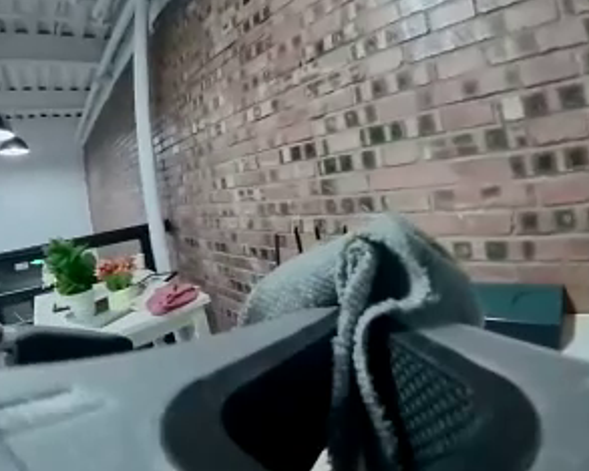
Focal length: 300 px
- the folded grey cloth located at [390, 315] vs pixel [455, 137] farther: pixel [455, 137]
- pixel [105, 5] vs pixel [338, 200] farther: pixel [105, 5]
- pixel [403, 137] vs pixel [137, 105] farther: pixel [137, 105]
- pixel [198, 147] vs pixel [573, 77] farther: pixel [198, 147]
